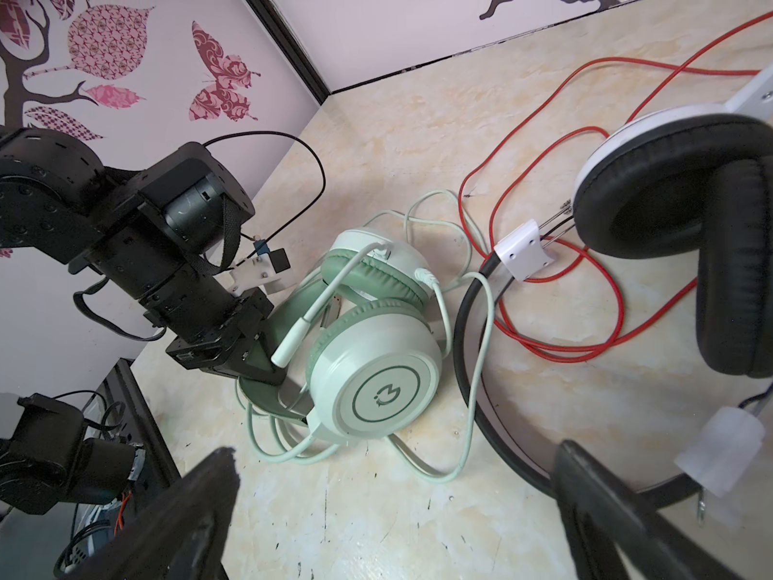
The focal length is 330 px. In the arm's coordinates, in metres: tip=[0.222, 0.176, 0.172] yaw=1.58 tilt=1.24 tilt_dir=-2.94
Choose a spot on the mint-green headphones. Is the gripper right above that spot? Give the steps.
Mint-green headphones: pixel (373, 367)
Where the gripper would land: (521, 522)
Error right in the picture ≈ -0.054 m
Error up in the picture ≈ 0.073 m
Picture right, in the arm's axes = (cos(yaw), sin(yaw)) = (cos(1.58), sin(1.58)) = (-0.009, 1.000)
Picture up, in the arm's axes = (-sin(yaw), cos(yaw)) = (-1.000, -0.009)
Move = error right × picture right + error up × picture up = -0.054 × (-0.009, 1.000) + 0.073 × (-1.000, -0.009) = (-0.073, -0.055) m
Goal = tip + move = (0.222, 0.176) + (-0.073, -0.055) = (0.149, 0.121) m
Distance to move = √((-0.073)² + (-0.055)²) = 0.091 m
Lined up (within 0.02 m)? 0.091 ≥ 0.02, so no
